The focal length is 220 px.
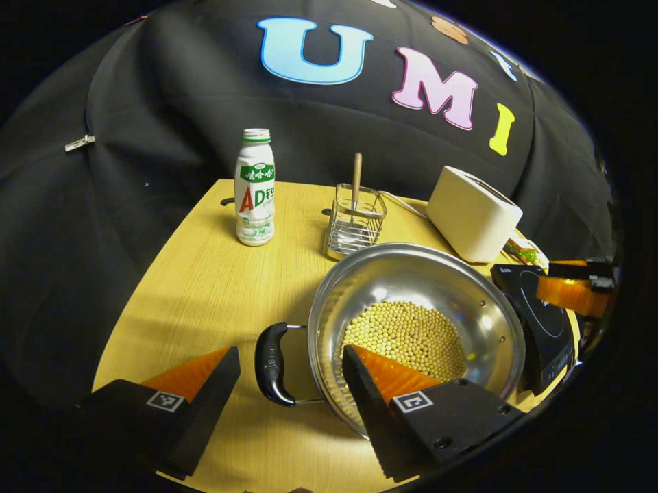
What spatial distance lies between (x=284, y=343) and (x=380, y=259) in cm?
15.1

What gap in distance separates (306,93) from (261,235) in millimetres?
475

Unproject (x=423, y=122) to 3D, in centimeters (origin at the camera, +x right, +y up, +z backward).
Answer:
(33.5, 46.3, -57.4)

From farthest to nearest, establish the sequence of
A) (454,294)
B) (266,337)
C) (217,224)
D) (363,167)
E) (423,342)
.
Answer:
(363,167) > (217,224) > (454,294) > (423,342) > (266,337)

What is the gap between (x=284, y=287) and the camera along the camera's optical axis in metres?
0.282

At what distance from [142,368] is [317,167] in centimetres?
67.4

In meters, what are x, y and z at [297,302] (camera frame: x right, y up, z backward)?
(-0.038, -0.079, -0.266)

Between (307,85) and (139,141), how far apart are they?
48.9cm

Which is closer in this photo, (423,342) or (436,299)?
(423,342)

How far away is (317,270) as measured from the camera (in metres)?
0.324

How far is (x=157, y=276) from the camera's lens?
0.230m

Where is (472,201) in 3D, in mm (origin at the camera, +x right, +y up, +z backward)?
(310, 107, -388)

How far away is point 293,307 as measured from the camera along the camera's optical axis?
259 millimetres

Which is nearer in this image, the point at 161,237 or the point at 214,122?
the point at 214,122

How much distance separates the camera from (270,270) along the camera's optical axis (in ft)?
0.987

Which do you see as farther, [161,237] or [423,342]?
[161,237]

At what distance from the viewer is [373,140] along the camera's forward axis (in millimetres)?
606

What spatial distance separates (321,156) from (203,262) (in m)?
0.498

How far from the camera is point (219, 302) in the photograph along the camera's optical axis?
233 mm

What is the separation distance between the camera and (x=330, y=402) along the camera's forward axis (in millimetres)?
104

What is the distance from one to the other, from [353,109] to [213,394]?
2.332 feet

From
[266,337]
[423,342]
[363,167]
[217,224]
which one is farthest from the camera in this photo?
[363,167]

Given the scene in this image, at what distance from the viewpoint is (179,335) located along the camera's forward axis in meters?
0.180
